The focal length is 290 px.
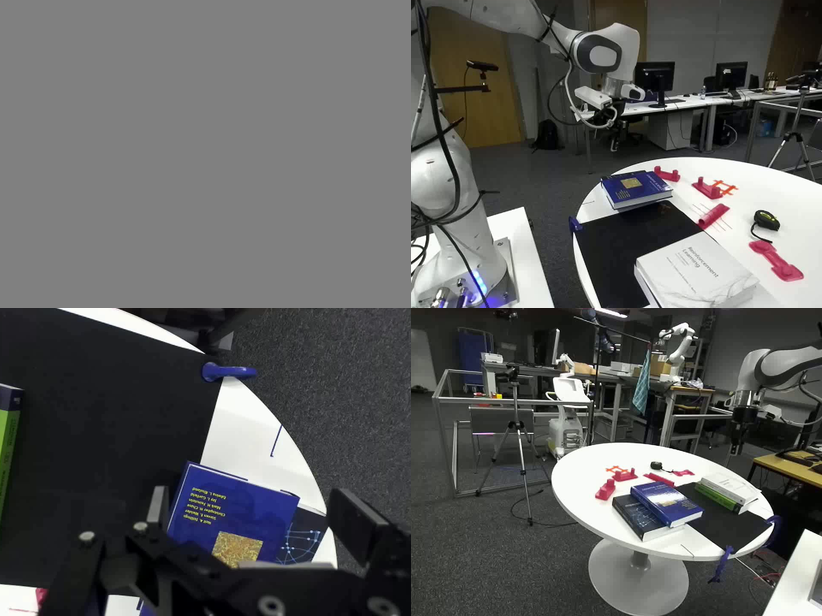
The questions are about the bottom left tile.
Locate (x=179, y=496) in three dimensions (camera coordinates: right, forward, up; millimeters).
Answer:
(-37, 408, -48)

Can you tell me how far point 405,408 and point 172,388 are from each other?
1.45m

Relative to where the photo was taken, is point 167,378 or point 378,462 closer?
point 167,378

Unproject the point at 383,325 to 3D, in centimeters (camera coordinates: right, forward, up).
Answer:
(80.0, 136.3, 61.7)

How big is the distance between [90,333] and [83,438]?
152mm

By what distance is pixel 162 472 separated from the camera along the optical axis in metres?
0.48

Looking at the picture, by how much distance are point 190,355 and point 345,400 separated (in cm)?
116.6

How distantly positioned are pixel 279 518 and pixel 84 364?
0.37m

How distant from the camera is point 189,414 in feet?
1.53

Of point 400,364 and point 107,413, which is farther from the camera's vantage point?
point 400,364

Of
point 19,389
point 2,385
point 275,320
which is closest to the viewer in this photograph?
point 2,385

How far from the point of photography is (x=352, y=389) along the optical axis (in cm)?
139.1

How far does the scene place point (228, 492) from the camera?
1.390ft

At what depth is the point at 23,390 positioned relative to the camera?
0.40 meters

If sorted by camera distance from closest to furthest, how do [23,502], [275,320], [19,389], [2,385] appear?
1. [2,385]
2. [19,389]
3. [23,502]
4. [275,320]

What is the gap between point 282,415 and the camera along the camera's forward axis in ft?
4.40

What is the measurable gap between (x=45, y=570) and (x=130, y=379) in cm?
33.9

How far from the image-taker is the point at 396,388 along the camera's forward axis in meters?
1.44

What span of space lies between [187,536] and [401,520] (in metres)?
1.61

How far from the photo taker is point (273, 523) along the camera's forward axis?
1.483 ft

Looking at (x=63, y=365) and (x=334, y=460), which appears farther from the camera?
(x=334, y=460)

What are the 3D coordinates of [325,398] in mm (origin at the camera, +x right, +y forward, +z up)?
(541, 1369, 290)

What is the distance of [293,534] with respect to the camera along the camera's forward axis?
1.666 ft
